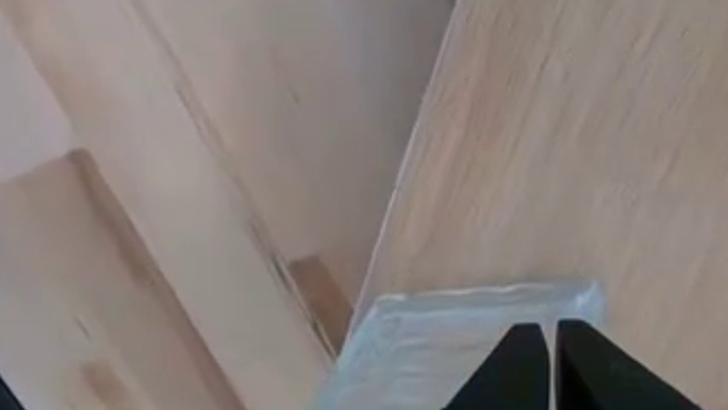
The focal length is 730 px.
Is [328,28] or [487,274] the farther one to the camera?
[328,28]

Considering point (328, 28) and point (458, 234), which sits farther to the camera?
point (328, 28)

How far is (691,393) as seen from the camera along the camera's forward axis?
0.504 ft

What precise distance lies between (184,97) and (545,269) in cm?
12.1

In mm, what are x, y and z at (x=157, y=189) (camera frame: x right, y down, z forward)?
(-62, -5, 237)

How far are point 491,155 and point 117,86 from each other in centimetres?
12.8

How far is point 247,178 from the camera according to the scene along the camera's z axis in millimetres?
225

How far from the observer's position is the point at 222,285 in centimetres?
24.5

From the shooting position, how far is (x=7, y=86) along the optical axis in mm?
240

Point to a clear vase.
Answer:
[444,384]

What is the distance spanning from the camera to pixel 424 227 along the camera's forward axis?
0.159 metres

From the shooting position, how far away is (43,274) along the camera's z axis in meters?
0.268

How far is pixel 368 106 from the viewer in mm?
202

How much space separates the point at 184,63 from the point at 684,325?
152mm

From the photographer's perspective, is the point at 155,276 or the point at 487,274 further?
the point at 155,276

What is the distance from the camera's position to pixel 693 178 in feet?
0.444

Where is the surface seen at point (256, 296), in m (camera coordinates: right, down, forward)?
(-0.034, 0.030, 0.242)
